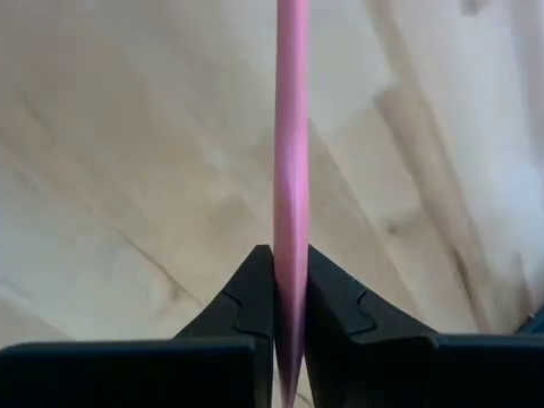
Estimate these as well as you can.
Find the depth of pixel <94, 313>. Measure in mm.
149
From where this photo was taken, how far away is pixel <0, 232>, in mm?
122
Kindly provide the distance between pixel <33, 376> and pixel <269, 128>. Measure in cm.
12.7
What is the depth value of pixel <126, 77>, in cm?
12.0
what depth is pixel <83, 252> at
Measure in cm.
13.7
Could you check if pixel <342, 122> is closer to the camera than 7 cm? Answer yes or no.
No
